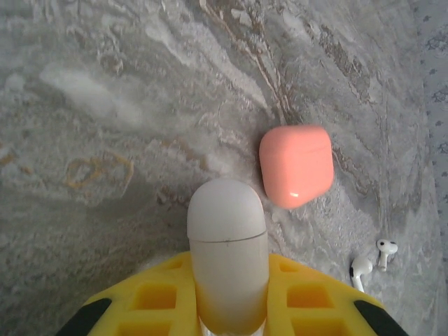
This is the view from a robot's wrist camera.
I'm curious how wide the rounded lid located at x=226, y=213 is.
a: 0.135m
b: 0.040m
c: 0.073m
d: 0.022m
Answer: d
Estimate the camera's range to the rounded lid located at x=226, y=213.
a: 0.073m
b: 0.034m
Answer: a
